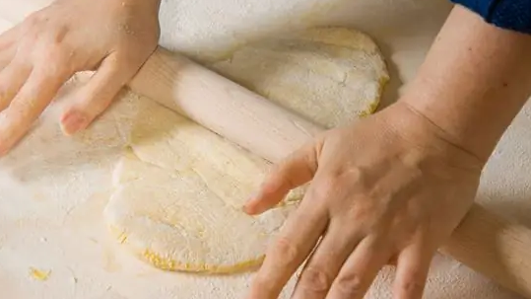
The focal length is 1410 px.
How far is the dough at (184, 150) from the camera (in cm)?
92.5
